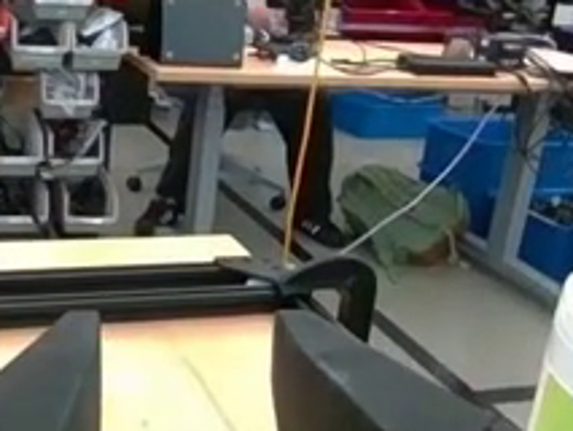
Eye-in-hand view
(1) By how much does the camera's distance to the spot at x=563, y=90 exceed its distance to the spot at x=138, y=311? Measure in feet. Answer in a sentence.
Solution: Seen from the camera, the spot at x=563, y=90 lies further off than the spot at x=138, y=311 by about 6.5 feet.
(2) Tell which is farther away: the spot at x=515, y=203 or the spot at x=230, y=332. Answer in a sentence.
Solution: Of the two, the spot at x=515, y=203 and the spot at x=230, y=332, the farther is the spot at x=515, y=203.
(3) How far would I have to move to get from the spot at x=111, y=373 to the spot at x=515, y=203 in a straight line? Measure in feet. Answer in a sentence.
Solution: The straight-line distance between the spot at x=111, y=373 and the spot at x=515, y=203 is 8.8 feet.
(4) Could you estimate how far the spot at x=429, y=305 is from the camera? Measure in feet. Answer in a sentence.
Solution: Measured from the camera, the spot at x=429, y=305 is 9.9 feet away.
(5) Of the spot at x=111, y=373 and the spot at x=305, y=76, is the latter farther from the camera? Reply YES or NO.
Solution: YES
